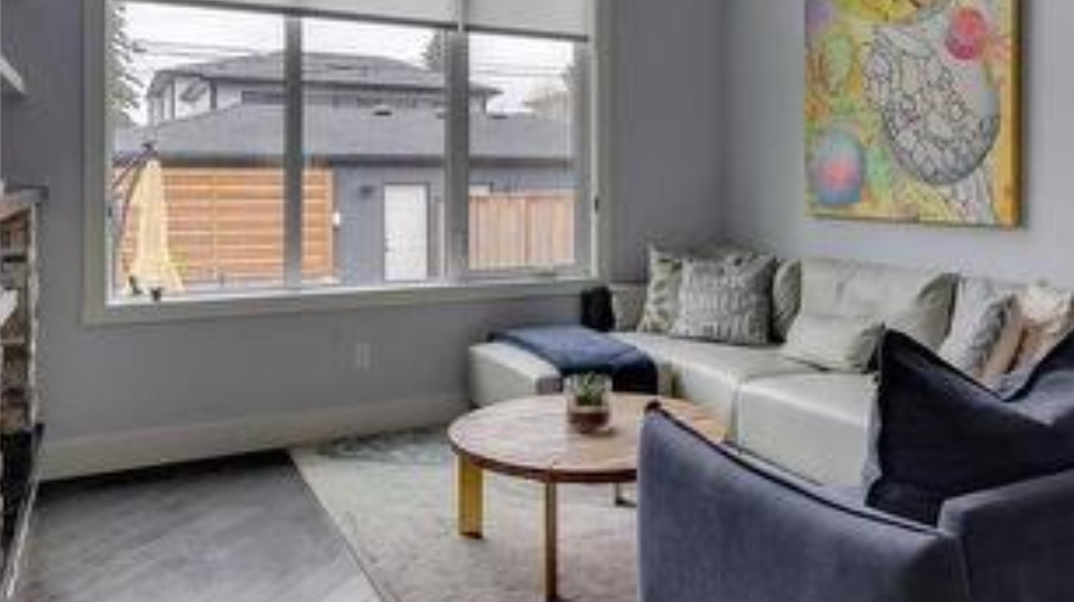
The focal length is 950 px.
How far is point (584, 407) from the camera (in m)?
2.835
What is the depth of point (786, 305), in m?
4.395
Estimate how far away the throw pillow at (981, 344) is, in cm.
309.2
